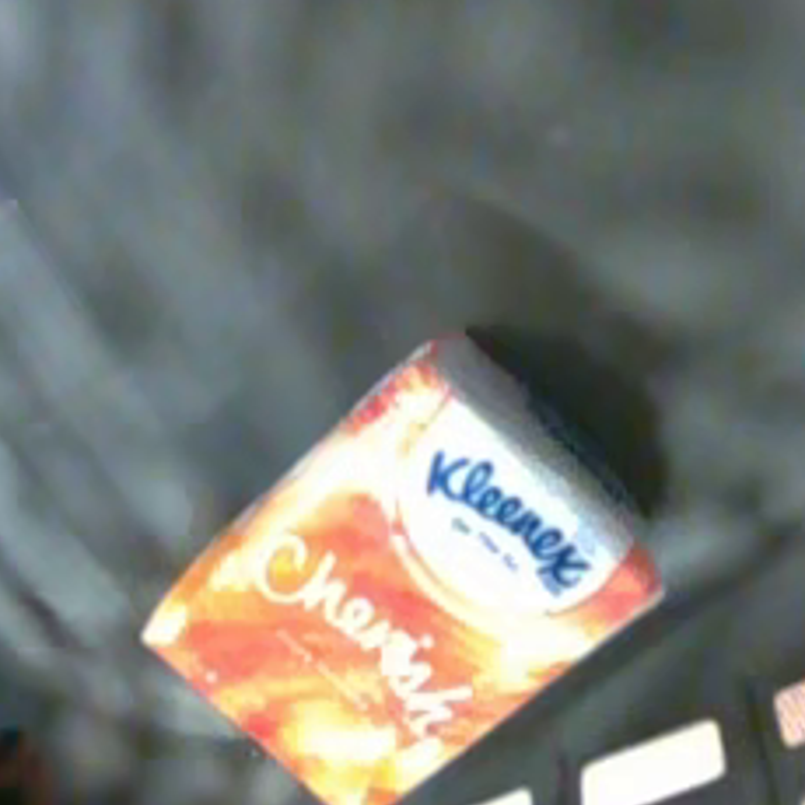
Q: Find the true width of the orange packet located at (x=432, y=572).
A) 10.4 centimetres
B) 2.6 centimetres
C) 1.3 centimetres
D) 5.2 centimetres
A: D)
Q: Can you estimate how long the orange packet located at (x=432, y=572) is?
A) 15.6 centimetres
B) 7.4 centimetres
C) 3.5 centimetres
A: B)
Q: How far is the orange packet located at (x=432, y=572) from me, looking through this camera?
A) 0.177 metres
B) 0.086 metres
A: A)
